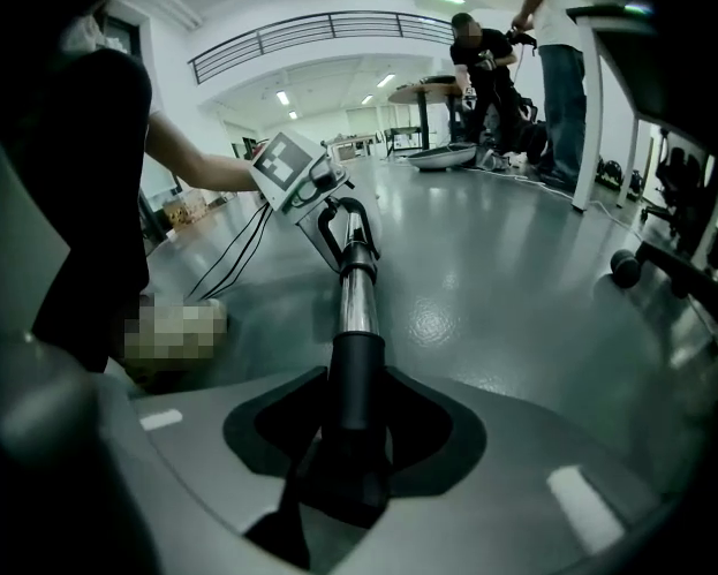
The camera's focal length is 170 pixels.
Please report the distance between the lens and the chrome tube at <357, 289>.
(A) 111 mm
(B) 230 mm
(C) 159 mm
(C)
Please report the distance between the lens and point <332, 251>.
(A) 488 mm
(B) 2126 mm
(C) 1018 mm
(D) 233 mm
(D)
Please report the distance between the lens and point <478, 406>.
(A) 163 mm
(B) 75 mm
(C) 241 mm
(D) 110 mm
(D)
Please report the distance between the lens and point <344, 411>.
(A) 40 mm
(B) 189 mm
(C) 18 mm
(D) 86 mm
(D)
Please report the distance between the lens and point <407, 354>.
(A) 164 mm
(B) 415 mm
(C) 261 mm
(A)
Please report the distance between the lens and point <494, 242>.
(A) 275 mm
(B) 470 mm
(A)
